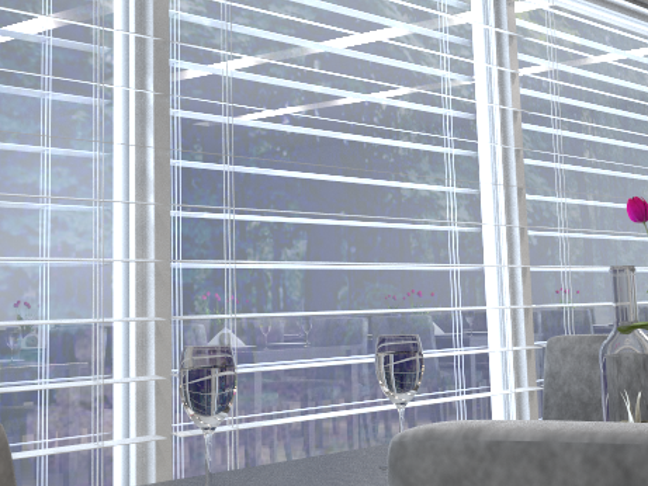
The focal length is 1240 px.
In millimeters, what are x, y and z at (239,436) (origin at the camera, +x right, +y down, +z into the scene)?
(-226, 512, 3420)

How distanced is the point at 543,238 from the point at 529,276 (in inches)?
11.9

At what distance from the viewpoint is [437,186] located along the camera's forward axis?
421 cm

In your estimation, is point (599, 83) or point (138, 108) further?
point (599, 83)

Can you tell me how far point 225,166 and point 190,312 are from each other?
16.5 inches

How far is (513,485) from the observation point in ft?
1.44

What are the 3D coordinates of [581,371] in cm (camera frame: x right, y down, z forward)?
(33, 16, 165)

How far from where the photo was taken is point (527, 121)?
4699 millimetres

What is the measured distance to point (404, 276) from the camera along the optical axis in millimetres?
4033

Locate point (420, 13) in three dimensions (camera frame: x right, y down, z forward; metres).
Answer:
(0.33, -0.79, 4.20)

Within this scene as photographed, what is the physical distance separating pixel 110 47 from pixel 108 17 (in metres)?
0.08

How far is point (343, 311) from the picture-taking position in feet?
12.0

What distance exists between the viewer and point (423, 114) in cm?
418

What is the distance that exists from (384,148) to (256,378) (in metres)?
0.93

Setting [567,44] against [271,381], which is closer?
[271,381]

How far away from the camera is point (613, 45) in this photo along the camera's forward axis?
531cm

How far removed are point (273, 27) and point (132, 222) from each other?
826mm

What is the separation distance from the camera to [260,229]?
139 inches

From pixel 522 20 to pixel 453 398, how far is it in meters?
1.55

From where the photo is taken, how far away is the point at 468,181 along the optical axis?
172 inches

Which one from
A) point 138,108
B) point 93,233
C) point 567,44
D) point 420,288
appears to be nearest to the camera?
point 93,233

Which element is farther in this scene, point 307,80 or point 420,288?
point 420,288

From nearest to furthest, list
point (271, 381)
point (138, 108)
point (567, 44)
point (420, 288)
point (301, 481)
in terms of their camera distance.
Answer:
point (301, 481) → point (138, 108) → point (271, 381) → point (420, 288) → point (567, 44)
